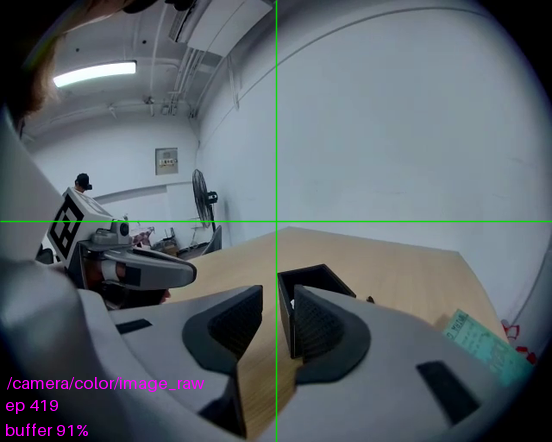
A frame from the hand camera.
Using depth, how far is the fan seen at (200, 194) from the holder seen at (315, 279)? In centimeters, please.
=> 160 centimetres
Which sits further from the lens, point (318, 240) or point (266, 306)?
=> point (318, 240)
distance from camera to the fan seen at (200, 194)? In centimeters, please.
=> 141 centimetres
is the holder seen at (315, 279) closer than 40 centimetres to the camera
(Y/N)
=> Y
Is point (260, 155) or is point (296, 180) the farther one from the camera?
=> point (260, 155)
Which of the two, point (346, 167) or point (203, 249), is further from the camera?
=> point (203, 249)
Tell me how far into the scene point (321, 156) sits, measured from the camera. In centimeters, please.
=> 67 centimetres
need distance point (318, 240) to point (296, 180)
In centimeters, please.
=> 42 centimetres
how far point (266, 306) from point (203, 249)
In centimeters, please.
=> 261 centimetres
